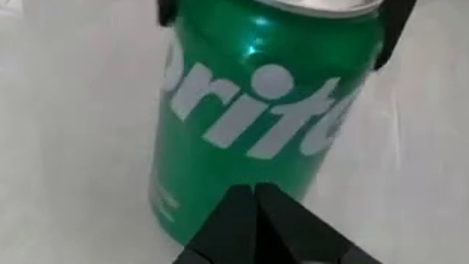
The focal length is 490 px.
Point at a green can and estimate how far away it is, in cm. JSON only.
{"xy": [276, 42], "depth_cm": 12.6}
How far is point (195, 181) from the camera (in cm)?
16.9
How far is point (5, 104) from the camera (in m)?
0.255
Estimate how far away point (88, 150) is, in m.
0.243
